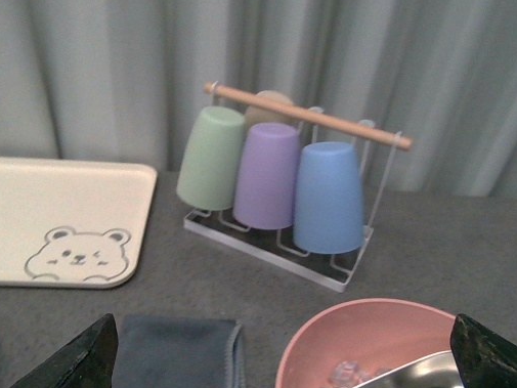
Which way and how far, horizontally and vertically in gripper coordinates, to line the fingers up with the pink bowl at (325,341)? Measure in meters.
0.057m to the right, then 0.169m down
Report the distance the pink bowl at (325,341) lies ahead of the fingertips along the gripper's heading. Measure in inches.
about 6.5in
